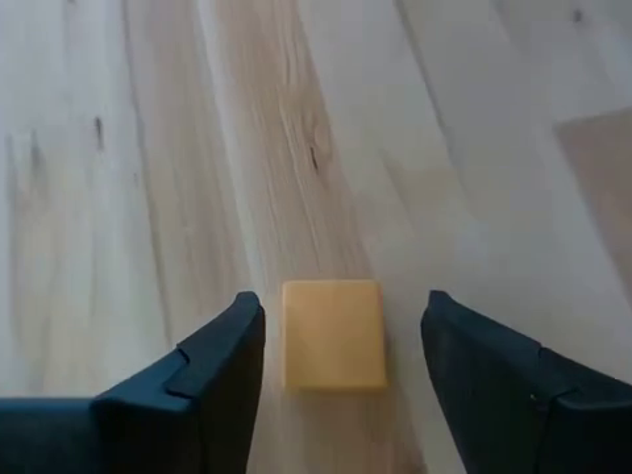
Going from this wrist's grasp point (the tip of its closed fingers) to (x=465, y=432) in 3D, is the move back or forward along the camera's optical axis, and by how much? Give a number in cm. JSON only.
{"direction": "back", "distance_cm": 2.6}

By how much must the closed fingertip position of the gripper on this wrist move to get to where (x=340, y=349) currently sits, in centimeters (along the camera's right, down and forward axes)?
(0.0, 1.2, 1.1)

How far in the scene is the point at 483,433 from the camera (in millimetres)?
77

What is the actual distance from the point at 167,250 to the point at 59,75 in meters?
0.098

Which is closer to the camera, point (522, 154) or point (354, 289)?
point (354, 289)

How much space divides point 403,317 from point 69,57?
0.592 feet

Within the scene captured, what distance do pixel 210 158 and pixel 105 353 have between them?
0.082m

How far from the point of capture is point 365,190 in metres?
0.166

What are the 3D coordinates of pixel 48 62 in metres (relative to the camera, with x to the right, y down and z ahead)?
(-0.119, -0.077, 0.184)

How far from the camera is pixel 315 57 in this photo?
18.6cm

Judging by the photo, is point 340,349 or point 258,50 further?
point 258,50

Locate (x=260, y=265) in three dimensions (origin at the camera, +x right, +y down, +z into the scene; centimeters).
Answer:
(-2.1, 1.0, 15.6)

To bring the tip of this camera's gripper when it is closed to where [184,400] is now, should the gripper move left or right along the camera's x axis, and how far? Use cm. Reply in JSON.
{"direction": "left", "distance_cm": 2.4}

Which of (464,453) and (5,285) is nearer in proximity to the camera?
(464,453)

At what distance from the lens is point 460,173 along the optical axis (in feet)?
0.554

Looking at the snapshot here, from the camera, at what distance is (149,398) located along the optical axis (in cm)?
5.7

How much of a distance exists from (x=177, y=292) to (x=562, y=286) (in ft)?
0.456

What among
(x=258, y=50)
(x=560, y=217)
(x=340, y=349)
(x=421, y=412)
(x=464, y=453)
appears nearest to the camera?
(x=464, y=453)

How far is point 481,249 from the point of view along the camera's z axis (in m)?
0.159

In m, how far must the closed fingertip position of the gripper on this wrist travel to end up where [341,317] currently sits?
0.015

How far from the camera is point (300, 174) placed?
16.8 cm

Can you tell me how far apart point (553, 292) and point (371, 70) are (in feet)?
0.373

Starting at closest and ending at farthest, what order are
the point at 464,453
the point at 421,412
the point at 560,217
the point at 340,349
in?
the point at 464,453
the point at 340,349
the point at 421,412
the point at 560,217

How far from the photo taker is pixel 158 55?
0.608ft

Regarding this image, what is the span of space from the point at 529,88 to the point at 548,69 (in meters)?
0.014

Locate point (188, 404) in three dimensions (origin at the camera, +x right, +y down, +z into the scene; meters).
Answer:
(-0.017, 0.022, 0.056)

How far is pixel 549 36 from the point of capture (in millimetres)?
190
